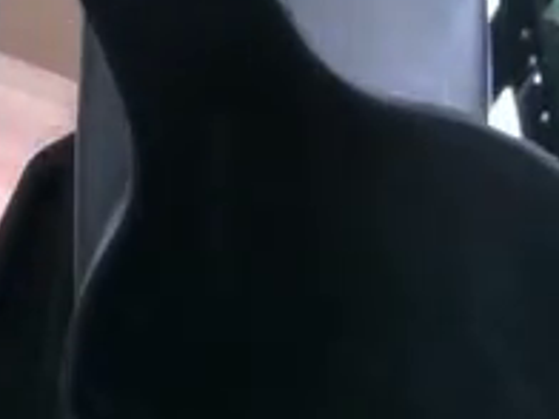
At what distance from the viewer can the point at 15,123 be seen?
0.812 m

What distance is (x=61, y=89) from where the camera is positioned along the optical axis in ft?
2.816

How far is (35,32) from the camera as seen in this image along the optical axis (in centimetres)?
84.0

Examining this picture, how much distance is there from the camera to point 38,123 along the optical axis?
0.818 m

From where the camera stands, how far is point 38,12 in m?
0.829
